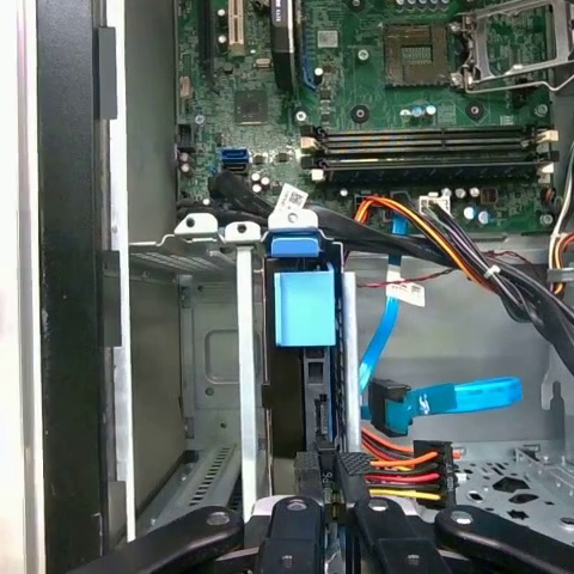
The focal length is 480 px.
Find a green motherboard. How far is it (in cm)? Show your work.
Location: (377, 60)
Opposite edges: (178, 116), (549, 116)
Apparent span = 549 - 178 = 371 px
Physical span ≈ 24.3 cm
Depth = focal length * physical span / apparent span = 480 * 24.3 / 371 = 31.4 cm
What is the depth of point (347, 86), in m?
0.31
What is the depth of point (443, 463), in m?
0.17
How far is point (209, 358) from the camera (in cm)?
32.1
